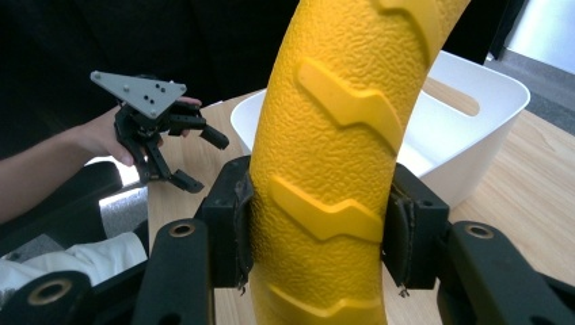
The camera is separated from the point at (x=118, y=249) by 0.457 metres.
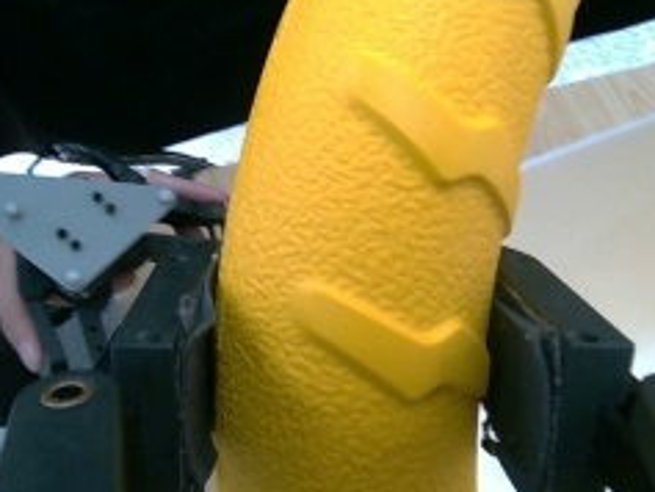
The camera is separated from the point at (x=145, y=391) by 0.071 metres.
